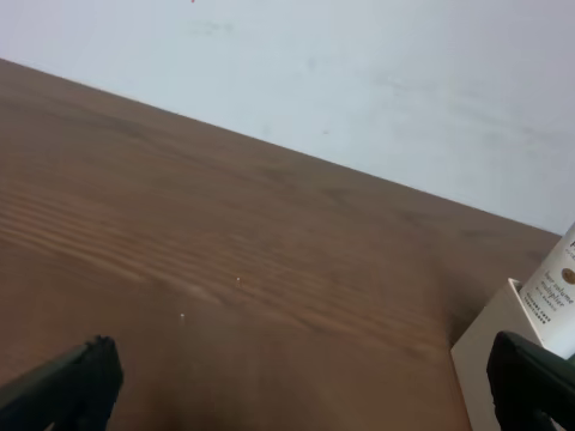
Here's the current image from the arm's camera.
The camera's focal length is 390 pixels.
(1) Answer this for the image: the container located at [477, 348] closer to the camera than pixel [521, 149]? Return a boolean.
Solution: true
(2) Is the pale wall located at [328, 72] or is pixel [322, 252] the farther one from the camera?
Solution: the pale wall located at [328, 72]
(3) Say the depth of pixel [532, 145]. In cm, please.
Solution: around 57.1 centimetres
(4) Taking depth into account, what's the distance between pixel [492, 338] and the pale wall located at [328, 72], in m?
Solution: around 0.405 metres
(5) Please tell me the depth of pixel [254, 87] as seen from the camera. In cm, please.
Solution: around 57.5 centimetres
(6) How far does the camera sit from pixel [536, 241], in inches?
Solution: around 23.5 inches
